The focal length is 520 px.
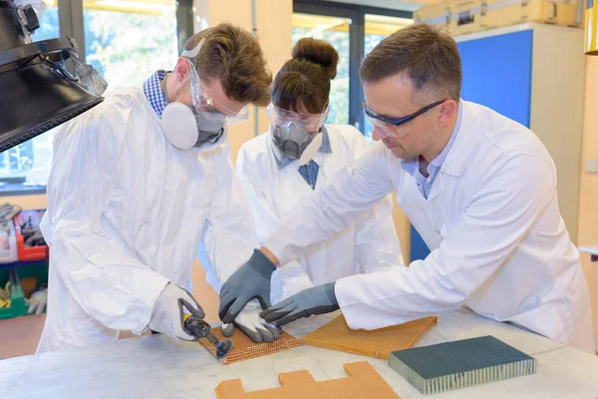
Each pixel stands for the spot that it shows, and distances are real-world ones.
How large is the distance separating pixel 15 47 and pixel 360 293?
89 centimetres

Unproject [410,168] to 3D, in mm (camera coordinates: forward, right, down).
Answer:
(1436, 308, -87)

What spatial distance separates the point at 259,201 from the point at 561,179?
6.84 feet

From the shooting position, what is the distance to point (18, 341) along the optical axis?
2.62 metres

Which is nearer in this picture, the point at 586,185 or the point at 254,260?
the point at 254,260

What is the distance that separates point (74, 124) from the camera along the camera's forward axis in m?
1.31

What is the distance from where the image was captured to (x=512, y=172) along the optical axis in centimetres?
120

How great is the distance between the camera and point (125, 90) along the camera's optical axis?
1454 mm

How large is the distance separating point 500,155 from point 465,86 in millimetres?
2237

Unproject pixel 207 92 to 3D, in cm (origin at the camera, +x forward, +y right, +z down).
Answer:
(138, -24, -28)

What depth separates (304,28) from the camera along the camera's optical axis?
362 cm

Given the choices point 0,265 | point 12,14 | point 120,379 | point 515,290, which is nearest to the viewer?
point 12,14

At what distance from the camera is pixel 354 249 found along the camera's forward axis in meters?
2.00

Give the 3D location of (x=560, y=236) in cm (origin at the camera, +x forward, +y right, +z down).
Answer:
(143, 72, 10)

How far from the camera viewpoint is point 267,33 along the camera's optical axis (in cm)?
298

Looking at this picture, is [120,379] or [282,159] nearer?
[120,379]

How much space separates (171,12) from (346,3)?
1.26m

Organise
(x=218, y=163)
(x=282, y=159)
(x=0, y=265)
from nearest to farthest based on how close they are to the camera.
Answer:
(x=218, y=163) < (x=282, y=159) < (x=0, y=265)

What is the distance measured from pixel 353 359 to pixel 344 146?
1.05m

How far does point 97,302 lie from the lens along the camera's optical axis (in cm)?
124

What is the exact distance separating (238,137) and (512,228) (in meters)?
2.04

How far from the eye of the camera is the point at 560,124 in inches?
119
